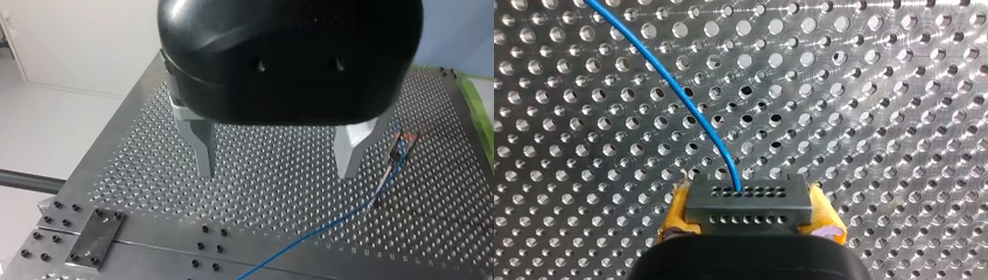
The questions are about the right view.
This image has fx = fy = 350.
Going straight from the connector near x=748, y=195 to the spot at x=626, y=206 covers 0.18 meters.
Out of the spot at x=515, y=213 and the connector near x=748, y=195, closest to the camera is the connector near x=748, y=195.
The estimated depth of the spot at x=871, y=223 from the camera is 0.27 meters.
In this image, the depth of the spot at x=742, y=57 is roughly 0.23 meters.
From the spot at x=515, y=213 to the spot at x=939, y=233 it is 0.33 meters.
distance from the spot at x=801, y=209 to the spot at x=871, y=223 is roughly 0.18 meters
